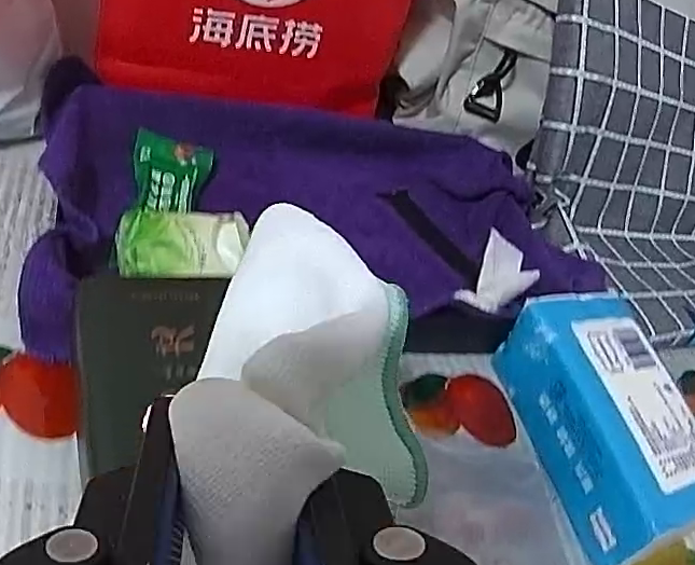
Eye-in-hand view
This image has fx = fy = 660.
How far would I have to move to get from the checked cushion near (640, 138) to the green cuff near (290, 364) in a straight line (inches)? Digits only.
Answer: 20.6
How far is the grey bag near (478, 52) from the purple cloth near (317, 181) (inches)? Digits only.
Answer: 7.2
Guess how far the green cuff near (290, 364) is from the lens. Measure in inches. Digits only.
Answer: 4.5
I need to know: is the dark green box near (134, 375) over 4 inches from the camera?
Answer: yes
